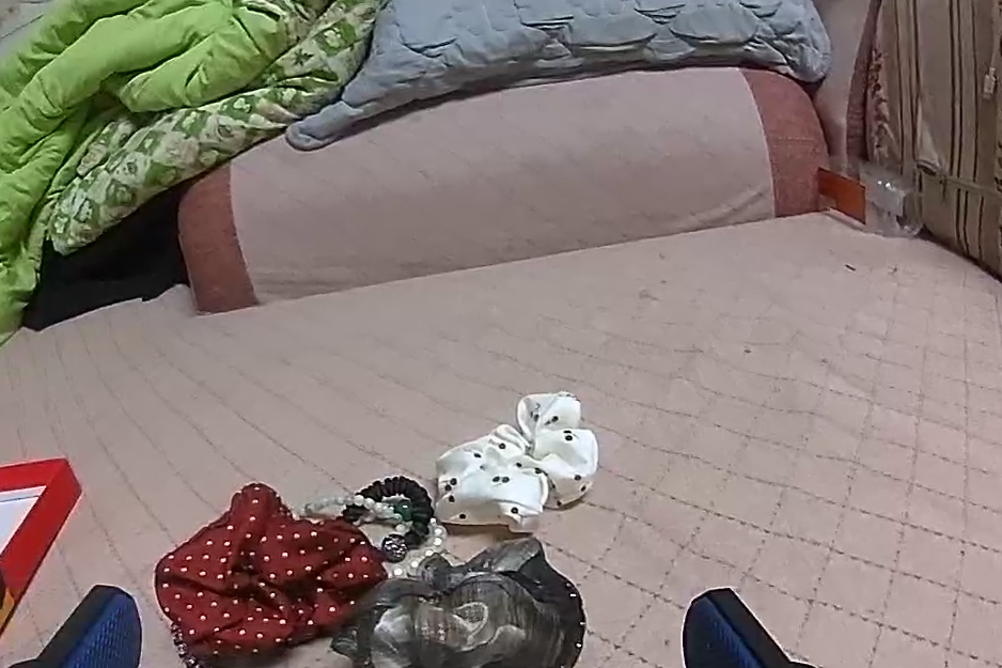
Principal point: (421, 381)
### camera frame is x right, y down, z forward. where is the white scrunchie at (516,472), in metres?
(0.049, 0.033, 0.308)

